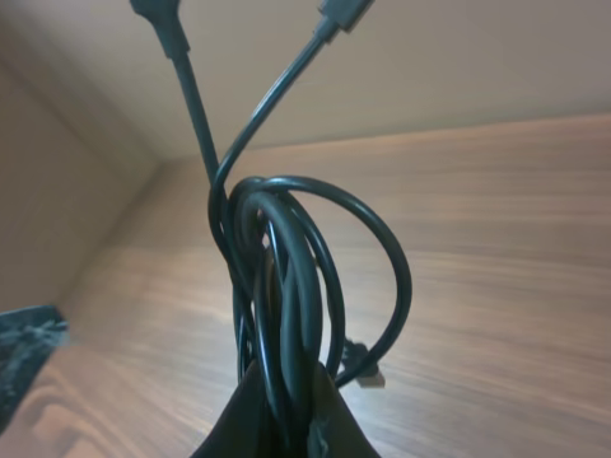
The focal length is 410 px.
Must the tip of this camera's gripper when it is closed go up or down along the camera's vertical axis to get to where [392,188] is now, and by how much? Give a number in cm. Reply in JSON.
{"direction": "up", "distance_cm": 9.5}

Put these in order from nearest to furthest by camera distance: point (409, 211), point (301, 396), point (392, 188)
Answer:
point (301, 396) → point (409, 211) → point (392, 188)

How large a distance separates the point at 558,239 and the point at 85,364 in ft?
2.453

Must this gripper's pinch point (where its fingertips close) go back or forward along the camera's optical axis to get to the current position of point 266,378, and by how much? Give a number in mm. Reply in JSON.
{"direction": "back", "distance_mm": 17}

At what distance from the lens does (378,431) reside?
16.73 inches

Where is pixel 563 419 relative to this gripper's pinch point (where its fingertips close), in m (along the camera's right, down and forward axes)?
(0.227, 0.130, 0.268)

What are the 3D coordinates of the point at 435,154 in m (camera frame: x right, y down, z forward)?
(0.197, -0.113, 0.632)

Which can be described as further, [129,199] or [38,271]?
[129,199]

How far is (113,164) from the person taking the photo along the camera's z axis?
3.247ft

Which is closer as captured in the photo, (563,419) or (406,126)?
(563,419)

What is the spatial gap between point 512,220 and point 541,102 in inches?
7.74

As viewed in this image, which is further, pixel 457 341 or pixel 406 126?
pixel 406 126

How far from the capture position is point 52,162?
88.2 centimetres

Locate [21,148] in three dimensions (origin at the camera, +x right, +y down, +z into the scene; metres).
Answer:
(-0.595, -0.169, 0.834)

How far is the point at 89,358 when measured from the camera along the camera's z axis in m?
0.721

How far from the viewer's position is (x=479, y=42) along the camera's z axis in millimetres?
543

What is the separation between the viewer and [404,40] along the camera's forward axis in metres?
0.579

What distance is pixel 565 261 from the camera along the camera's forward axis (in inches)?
17.55

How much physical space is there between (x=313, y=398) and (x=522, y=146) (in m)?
0.591

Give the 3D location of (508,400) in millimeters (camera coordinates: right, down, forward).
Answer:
(189, 160, 390)

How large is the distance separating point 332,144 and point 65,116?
0.610m

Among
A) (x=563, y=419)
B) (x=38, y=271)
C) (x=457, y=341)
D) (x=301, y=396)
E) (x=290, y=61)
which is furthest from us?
(x=38, y=271)

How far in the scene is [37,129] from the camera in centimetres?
85.6

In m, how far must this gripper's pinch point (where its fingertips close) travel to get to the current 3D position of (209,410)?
0.499

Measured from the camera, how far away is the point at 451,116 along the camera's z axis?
0.652 meters

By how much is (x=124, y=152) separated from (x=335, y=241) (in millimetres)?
665

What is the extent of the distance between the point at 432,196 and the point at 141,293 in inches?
21.48
